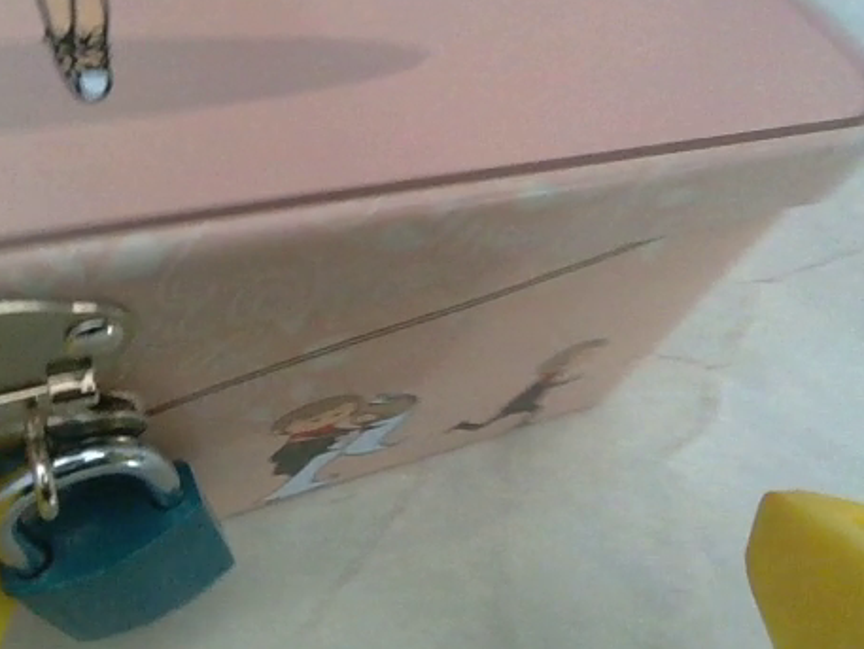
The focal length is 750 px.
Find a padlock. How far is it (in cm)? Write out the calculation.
Position in the image: (133, 545)
Endpoints: (3, 578), (201, 497)
Size in the image = √((201 − 3)² + (578 − 497)²) = 214 px
Real size ≈ 2.4 cm
Distance = focal length × real size / size in the image = 750 × 2.4 / 214 = 8.4 cm
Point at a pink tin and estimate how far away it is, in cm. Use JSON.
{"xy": [401, 161], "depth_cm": 7.2}
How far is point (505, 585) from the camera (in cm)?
13.5
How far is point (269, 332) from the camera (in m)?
0.08
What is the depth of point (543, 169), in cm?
7.6
